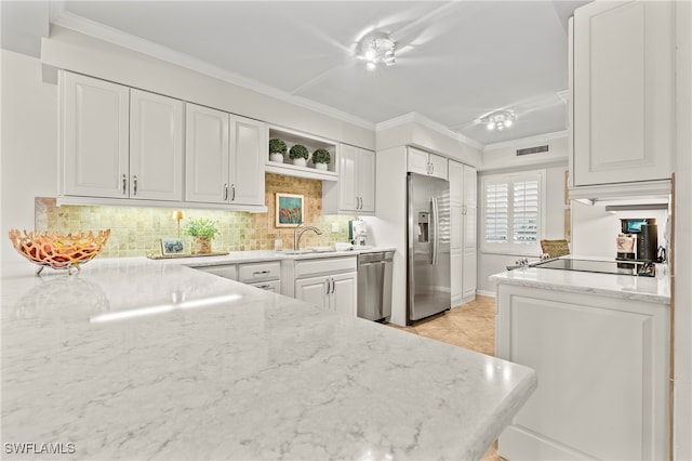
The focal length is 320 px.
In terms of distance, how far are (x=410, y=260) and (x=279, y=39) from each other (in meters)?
2.67

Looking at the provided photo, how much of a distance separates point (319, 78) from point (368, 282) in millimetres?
2202

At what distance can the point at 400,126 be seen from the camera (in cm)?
397

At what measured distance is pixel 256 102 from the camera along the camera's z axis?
308 centimetres

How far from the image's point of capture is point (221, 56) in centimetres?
261

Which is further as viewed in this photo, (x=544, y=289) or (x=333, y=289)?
(x=333, y=289)

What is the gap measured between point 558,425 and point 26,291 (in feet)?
7.53

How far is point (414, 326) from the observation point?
388cm

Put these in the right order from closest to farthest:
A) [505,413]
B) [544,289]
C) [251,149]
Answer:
[505,413]
[544,289]
[251,149]

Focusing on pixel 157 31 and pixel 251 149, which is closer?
pixel 157 31

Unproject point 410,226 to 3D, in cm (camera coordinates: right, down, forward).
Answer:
(78, -5, 389)

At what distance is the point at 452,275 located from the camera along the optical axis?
4.72 meters

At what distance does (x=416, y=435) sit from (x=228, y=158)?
2.89 metres

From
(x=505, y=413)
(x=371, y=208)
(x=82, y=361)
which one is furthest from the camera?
(x=371, y=208)

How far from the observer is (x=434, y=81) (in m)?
3.02

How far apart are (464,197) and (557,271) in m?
3.17

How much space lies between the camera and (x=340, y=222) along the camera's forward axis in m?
4.27

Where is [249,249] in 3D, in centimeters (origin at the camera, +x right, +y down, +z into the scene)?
(-101, 20, 335)

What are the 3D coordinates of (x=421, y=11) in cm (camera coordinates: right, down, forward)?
(48, -141, 208)

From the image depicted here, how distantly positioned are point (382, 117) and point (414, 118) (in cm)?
40

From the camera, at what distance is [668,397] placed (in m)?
1.28

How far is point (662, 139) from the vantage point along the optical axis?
4.70 feet

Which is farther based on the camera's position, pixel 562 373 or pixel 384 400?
pixel 562 373
